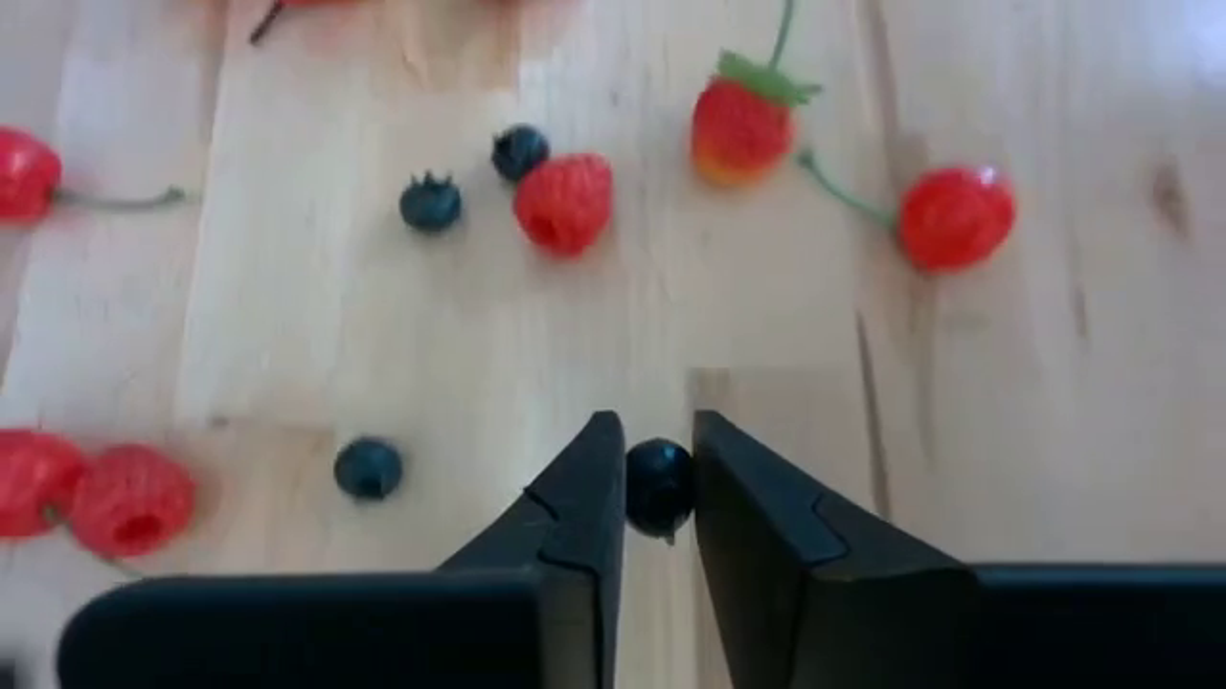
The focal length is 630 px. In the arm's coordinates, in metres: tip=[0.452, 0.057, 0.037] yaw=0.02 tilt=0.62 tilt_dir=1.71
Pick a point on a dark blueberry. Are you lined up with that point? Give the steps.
Dark blueberry: pixel (661, 485)
Going straight down, the gripper lands at: (669, 448)
Error right in the image ≈ -0.001 m
Error up in the image ≈ -0.006 m
Image right, in the arm's axes = (cos(yaw), sin(yaw)) = (cos(0.02), sin(0.02)) = (1.000, 0.020)
Image up, in the arm's axes = (-sin(yaw), cos(yaw)) = (-0.020, 1.000)
Move = error right · image right + error up · image up = -0.001 · (1.000, 0.020) + (-0.006) · (-0.020, 1.000) = (-0.001, -0.006) m
New position = tip + move = (0.452, 0.057) + (-0.001, -0.006) = (0.451, 0.051) m
Length of the move = √((-0.001)² + (-0.006)²) = 0.006 m
Lined up (within 0.02 m)? 0.006 < 0.02, so yes
